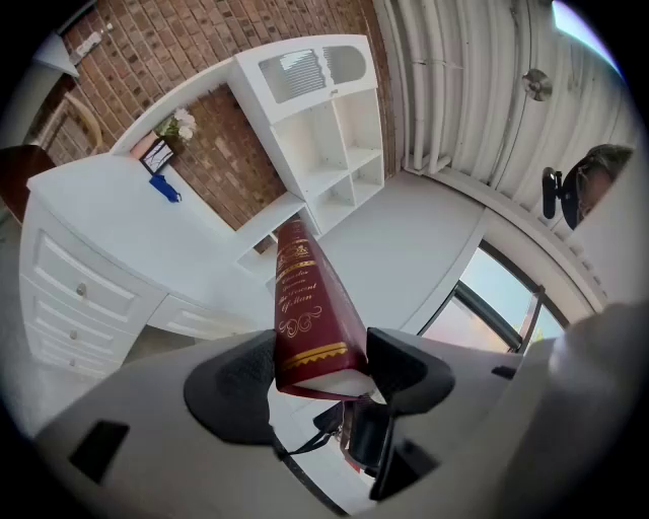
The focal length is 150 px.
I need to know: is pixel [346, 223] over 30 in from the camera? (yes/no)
yes
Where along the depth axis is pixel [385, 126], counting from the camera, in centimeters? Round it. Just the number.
101
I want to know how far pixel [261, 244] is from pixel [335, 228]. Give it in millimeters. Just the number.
657
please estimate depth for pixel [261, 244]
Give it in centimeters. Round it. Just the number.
106
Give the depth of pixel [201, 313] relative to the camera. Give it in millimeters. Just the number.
347
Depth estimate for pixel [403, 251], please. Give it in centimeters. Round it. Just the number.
107
